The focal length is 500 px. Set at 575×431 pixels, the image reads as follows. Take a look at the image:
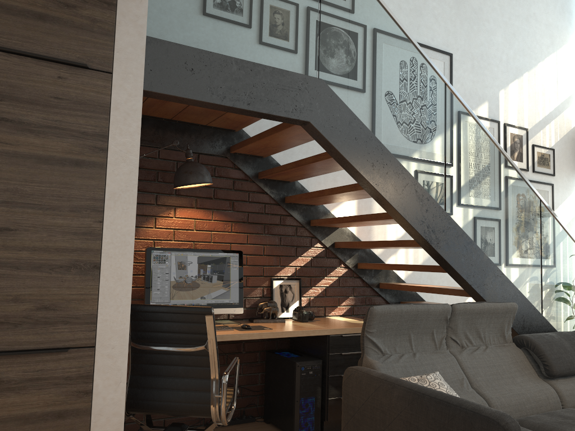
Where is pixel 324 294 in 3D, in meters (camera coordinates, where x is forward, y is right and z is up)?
(4.23, 0.31, -0.67)

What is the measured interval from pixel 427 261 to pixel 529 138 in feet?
7.16

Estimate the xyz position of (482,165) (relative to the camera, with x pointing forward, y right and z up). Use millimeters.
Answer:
(3587, 1406, 358)

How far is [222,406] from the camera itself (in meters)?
2.40

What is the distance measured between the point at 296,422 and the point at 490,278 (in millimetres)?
1673

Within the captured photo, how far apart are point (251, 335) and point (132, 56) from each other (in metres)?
1.85

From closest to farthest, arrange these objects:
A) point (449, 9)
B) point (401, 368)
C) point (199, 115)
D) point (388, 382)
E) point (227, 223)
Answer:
1. point (388, 382)
2. point (401, 368)
3. point (199, 115)
4. point (227, 223)
5. point (449, 9)

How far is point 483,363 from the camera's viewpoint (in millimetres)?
3082

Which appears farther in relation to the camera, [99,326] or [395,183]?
[395,183]

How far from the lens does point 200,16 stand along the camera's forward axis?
2567 mm

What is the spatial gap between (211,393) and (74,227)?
1042mm

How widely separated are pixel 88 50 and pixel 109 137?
0.37m

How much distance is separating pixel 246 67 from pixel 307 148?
166 cm

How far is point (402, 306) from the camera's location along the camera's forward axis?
287cm

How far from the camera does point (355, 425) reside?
261 centimetres

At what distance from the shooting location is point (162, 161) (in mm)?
3602

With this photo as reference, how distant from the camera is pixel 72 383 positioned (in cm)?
198

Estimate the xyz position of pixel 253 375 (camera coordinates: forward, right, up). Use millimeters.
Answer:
(3856, -263, -1241)

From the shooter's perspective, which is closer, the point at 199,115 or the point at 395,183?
the point at 395,183

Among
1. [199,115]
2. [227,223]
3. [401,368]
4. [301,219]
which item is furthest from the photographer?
[301,219]

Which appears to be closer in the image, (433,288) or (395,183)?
(395,183)

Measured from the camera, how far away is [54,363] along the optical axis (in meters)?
1.95

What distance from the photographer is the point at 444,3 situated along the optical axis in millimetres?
5190
